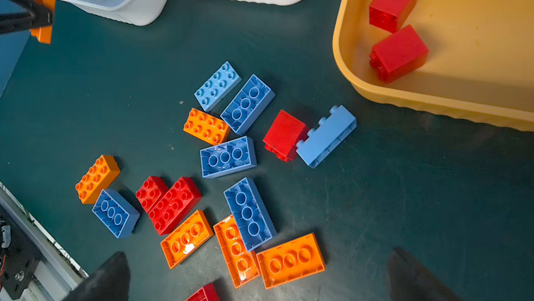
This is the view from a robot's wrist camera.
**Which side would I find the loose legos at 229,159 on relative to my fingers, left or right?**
Pretty sure it's left.

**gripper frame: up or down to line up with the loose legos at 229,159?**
To aim directly at the loose legos at 229,159, the end effector must shift, in its own frame, down.

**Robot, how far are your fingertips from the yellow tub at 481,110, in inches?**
The fingertips are 8.3in from the yellow tub at 481,110.

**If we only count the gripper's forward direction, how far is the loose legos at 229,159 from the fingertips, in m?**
About 0.198m.

